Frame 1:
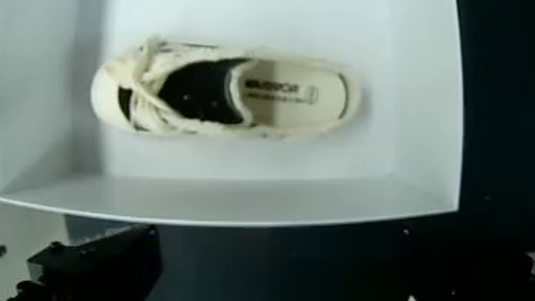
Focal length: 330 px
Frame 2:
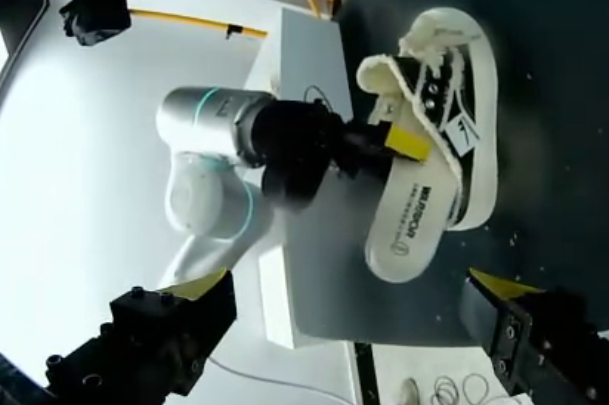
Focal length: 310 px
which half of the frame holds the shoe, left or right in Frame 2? right
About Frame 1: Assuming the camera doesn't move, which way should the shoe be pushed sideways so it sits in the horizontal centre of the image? right
